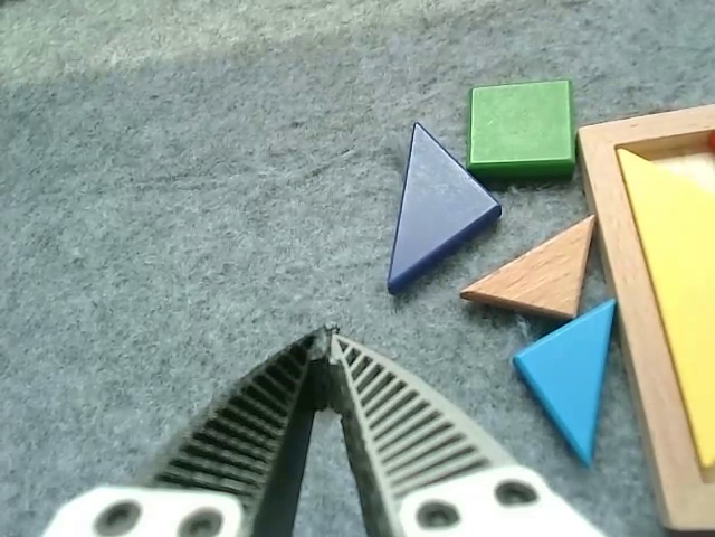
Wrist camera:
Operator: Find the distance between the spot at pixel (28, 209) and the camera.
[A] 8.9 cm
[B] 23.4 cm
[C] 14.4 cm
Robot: [B] 23.4 cm
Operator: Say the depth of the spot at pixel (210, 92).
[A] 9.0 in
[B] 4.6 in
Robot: [A] 9.0 in
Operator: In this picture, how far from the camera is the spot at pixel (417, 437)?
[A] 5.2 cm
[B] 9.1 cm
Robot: [B] 9.1 cm
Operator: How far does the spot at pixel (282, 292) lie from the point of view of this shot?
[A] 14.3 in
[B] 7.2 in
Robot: [B] 7.2 in
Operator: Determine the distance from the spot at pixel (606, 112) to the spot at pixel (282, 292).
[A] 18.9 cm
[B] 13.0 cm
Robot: [B] 13.0 cm
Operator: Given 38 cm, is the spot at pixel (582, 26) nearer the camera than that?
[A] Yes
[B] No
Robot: [A] Yes
